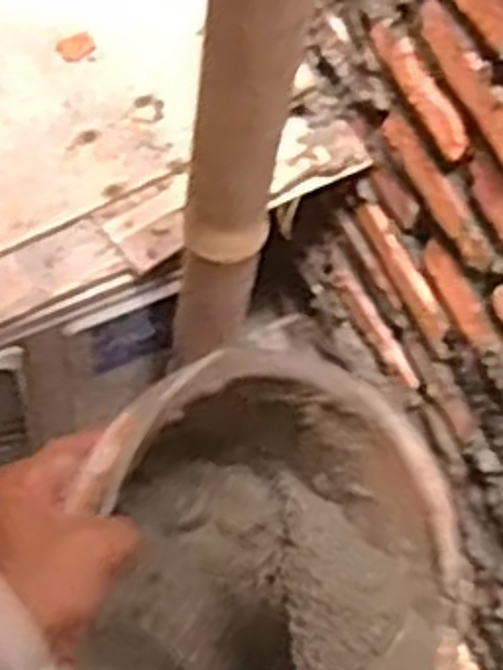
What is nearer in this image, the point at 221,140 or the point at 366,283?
the point at 221,140

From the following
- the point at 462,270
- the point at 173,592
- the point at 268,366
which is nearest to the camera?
the point at 268,366

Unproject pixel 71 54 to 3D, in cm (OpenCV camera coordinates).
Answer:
(-18.7, -29.1, 116.2)

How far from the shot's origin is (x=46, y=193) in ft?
3.69

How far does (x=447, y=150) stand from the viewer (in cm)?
103.9

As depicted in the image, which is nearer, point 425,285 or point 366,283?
point 425,285

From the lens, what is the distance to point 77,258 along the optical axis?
1.11 meters

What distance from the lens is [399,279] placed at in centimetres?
125.2

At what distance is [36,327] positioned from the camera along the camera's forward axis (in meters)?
1.11

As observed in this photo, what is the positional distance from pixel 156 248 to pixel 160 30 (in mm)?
233

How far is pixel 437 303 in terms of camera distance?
1.19m

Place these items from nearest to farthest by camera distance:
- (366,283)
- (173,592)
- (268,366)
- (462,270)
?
(268,366) → (173,592) → (462,270) → (366,283)

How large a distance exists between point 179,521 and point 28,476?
19.7 cm

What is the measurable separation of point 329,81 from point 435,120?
0.18 metres

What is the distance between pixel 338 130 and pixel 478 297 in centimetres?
23.4

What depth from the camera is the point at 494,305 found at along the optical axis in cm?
108.4

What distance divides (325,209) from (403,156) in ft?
0.99

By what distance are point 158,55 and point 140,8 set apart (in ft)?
0.19

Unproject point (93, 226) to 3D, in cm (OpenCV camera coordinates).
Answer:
(-15.9, -10.8, 111.9)

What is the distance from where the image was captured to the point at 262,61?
0.73 metres

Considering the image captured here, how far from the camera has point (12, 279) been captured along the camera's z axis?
109.5 cm

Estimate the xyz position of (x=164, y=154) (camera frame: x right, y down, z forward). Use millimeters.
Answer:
(-90, -184, 1146)
